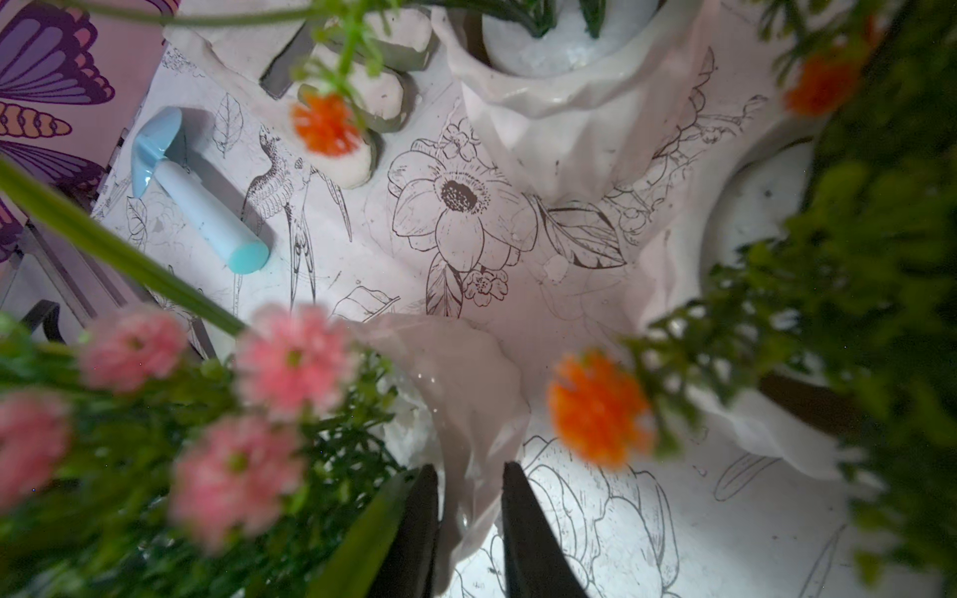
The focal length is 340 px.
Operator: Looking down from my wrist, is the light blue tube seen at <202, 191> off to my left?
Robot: Yes.
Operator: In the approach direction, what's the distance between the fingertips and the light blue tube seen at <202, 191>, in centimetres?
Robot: The approach-axis offset between the TCP and the light blue tube seen at <202, 191> is 17.5cm.
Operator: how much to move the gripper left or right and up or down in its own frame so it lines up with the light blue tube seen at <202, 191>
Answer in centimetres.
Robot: Aligning the claw with the light blue tube seen at <202, 191> in the gripper frame takes 18.8cm to the left and 4.3cm up.
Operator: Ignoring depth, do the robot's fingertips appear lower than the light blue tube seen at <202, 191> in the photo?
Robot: Yes.
